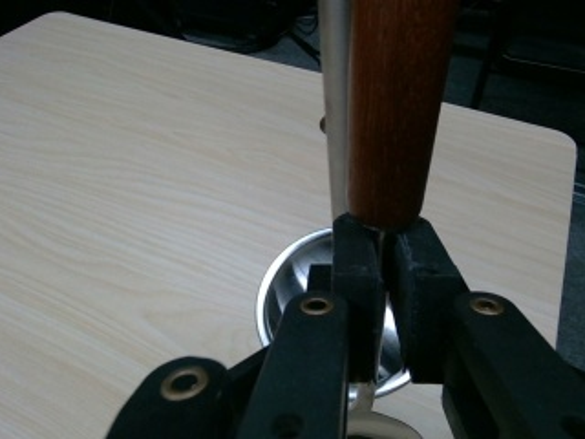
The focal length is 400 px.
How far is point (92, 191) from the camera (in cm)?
39.7
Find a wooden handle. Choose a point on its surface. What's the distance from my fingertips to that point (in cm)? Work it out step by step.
Where the fingertips would meet: at (374, 242), depth ≈ 11.2 cm
Wooden handle: at (401, 28), depth ≈ 7.0 cm
Ahead = object depth - fingertip depth = 7.0 - 11.2 = -4.2 cm
Right of the fingertips ≈ 0.1 cm
Down from the fingertips ≈ -4.0 cm
Straight-line distance = sqrt(ahead^2 + right^2 + down^2) = sqrt((-4.2)^2 + 0.1^2 + (-4.0)^2) = 5.8 cm
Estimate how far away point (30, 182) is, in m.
0.405
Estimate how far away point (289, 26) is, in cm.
171.8
